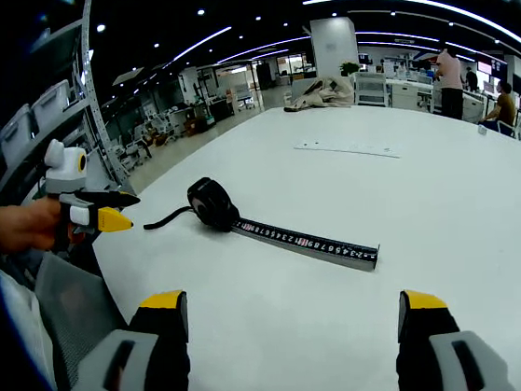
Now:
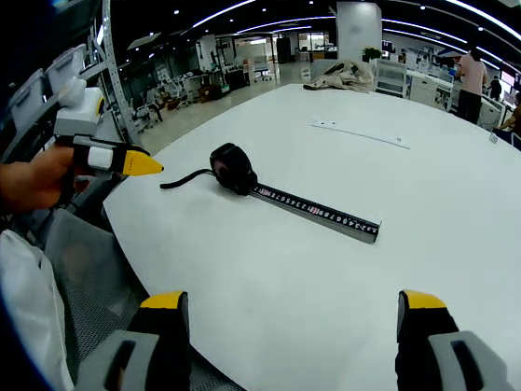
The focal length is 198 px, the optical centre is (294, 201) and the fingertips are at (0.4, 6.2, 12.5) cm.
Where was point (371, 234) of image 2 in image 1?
[370, 260]
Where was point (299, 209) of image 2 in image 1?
[286, 242]
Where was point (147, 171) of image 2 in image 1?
[118, 227]
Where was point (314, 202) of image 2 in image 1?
[302, 233]
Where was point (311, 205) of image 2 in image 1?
[299, 237]
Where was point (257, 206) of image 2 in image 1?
[242, 243]
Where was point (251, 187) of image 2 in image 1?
[233, 222]
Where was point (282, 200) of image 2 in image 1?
[267, 234]
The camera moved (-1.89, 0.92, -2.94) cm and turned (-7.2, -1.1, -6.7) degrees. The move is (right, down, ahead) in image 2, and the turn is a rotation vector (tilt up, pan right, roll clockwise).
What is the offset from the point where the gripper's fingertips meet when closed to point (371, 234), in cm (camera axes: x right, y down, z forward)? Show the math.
Match in image 1: (370, 260)
Lens distortion: small
With the camera's turn undone = (370, 260) rotated by (7.2, 1.1, 6.7) degrees = (366, 242)
Disparity in y = 242 − 234 = 8 px, too small to triangulate
Estimated depth ≈ 26.0 cm
Right of the camera ≈ 10.9 cm
Down from the camera ≈ 4.6 cm
From the fingertips = (right, down, depth) − fingertips = (10.9, 4.6, 26.0) − (0.4, 6.2, 12.5) = (10.5, -1.6, 13.5) cm
Would the fingertips close on that exact spot? no
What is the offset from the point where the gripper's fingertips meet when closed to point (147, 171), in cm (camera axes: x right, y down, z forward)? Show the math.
Match in image 1: (118, 227)
Lens distortion: too large to triangulate
Estimated depth ≈ 17.8 cm
Right of the camera ≈ -16.7 cm
Down from the camera ≈ -3.4 cm
From the fingertips = (right, down, depth) − fingertips = (-16.7, -3.4, 17.8) − (0.4, 6.2, 12.5) = (-17.1, -9.6, 5.3) cm
Would the fingertips close on that exact spot? no
